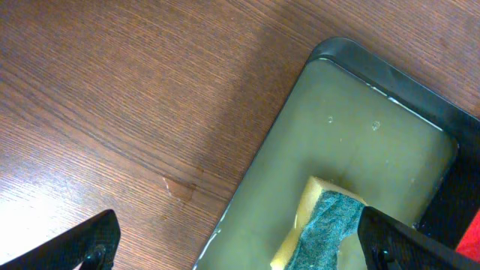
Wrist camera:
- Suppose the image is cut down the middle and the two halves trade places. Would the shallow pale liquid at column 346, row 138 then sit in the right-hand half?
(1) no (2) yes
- 1
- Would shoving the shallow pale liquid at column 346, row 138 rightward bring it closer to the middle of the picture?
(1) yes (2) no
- 2
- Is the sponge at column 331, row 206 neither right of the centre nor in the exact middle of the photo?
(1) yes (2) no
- 2
